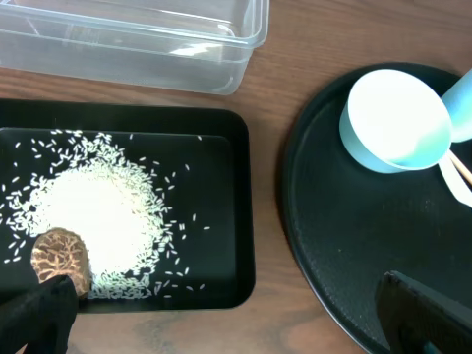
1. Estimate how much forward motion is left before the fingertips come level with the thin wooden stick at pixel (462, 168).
Roughly 11 inches ahead of the tips.
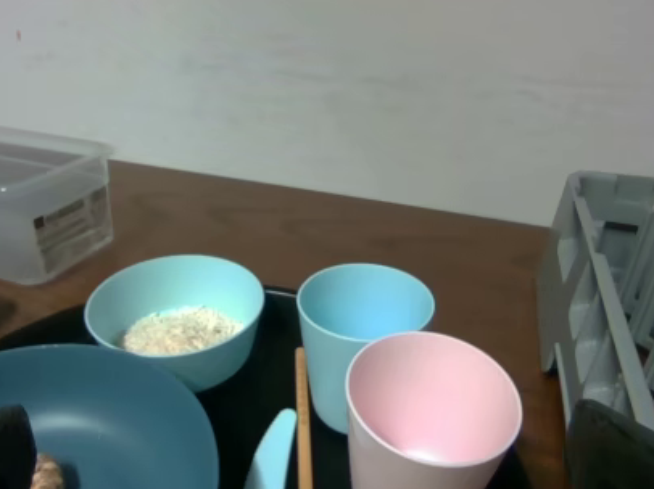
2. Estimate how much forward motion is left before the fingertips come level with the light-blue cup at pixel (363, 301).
Roughly 8 inches ahead of the tips.
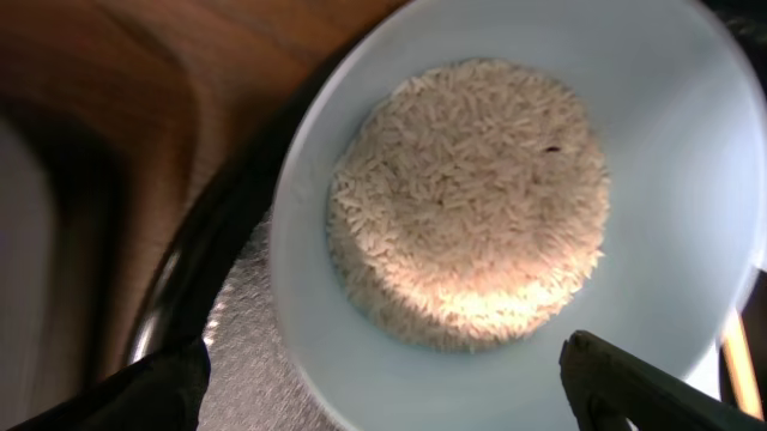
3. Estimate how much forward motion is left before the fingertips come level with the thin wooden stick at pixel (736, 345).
Roughly 2 inches ahead of the tips.
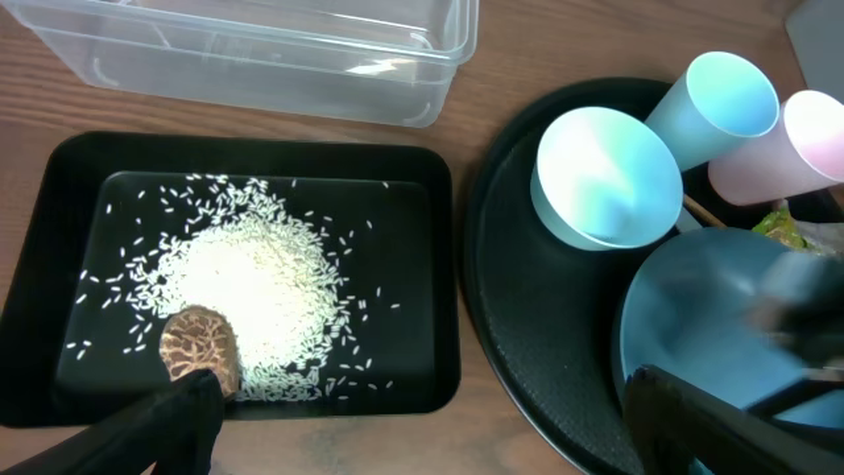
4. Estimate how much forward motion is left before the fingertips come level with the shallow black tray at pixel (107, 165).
Roughly 9 inches ahead of the tips.
